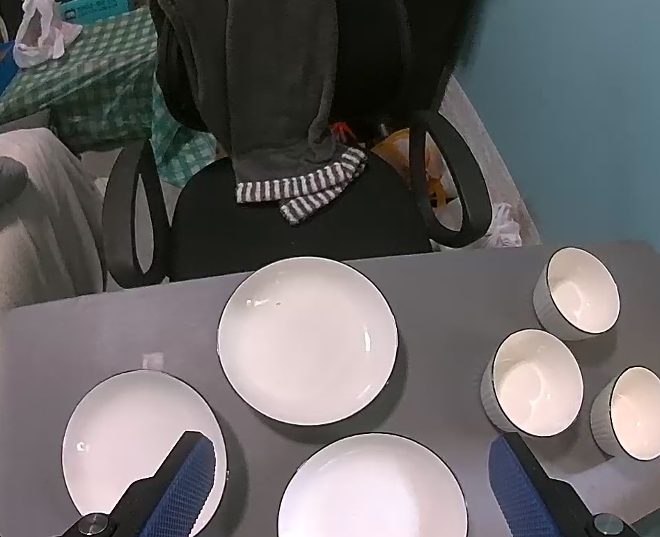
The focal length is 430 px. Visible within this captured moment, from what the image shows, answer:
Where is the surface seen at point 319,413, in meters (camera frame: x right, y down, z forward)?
(-0.011, 0.134, 0.382)

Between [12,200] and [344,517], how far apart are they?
3.318 feet

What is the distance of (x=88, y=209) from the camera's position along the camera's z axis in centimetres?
117.1

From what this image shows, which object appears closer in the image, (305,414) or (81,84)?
(305,414)

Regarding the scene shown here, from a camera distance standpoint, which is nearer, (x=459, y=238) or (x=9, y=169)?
(x=459, y=238)

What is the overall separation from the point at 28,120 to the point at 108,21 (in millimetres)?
543

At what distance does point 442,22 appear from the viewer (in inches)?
38.77

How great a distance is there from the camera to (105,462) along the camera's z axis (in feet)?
1.182

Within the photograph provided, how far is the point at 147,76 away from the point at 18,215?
0.713 m

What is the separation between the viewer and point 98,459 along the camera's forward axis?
1.180 ft

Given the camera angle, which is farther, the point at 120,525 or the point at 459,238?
the point at 459,238

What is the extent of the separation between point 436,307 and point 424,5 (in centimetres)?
85.7

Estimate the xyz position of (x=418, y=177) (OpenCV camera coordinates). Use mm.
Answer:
(173, -183, 823)

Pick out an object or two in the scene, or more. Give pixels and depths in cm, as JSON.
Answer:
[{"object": "dark grey garment", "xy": [276, 62], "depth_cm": 70.2}]

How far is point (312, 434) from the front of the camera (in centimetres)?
40.0

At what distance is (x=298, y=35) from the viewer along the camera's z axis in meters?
0.673

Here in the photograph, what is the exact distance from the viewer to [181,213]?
0.791 meters

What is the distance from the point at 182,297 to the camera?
1.525 ft
